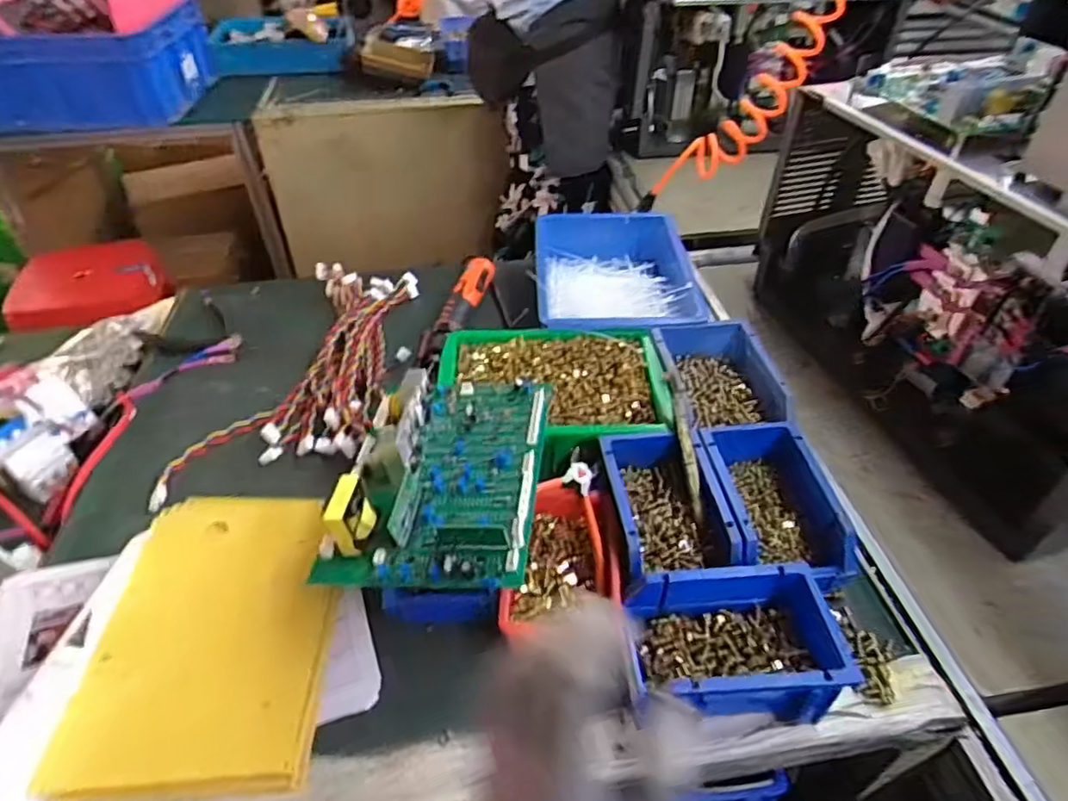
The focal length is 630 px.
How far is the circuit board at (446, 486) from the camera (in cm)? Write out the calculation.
Edges: (313, 564), (526, 562)
Actual span ≈ 19.4 cm
Span in the image = sqrt((526 - 313)^2 + (564 - 562)^2) = 213 px
Depth = focal length * actual span / span in the image = 630 * 19.4 / 213 = 57.4 cm
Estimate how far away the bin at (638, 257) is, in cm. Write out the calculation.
Edges: (535, 272), (694, 269)
Actual span ≈ 22.1 cm
Span in the image = sqrt((694 - 535)^2 + (272 - 269)^2) = 159 px
Depth = focal length * actual span / span in the image = 630 * 22.1 / 159 = 87.6 cm
